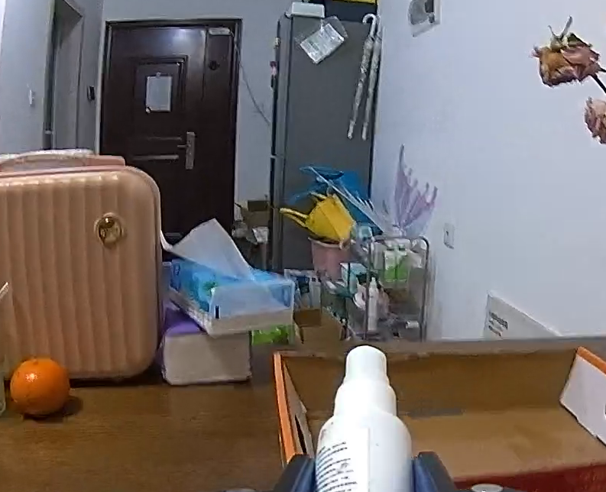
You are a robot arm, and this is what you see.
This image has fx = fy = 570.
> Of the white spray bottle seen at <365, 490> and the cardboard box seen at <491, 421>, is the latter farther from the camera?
Yes.
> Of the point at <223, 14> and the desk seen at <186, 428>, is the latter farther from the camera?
No.
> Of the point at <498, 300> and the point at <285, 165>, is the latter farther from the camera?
Yes.
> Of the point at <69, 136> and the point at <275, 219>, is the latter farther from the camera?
No.
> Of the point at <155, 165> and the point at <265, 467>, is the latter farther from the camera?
No.
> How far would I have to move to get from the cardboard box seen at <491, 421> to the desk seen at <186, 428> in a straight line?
0.31 meters.
